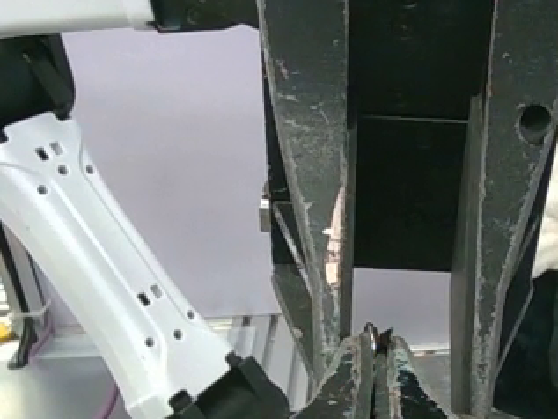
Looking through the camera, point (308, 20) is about 17 centimetres away.
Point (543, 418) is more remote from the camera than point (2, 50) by 13 centimetres.
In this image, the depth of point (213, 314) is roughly 84 centimetres.
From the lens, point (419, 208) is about 21 centimetres away.
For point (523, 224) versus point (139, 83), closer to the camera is point (523, 224).
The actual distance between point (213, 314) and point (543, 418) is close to 38 centimetres.
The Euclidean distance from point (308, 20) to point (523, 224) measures 7 centimetres.
